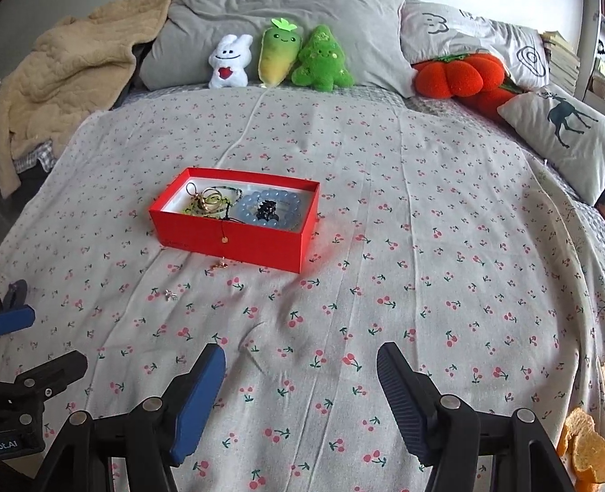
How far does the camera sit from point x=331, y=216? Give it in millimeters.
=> 360 mm.
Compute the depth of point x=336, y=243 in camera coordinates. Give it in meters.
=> That's 0.323 m.
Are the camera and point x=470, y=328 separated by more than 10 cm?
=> Yes.
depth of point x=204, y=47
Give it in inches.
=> 26.7 in from the camera.
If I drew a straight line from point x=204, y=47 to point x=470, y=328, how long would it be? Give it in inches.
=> I get 38.2 in.
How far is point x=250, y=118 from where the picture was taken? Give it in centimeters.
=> Looks like 52.5 cm.
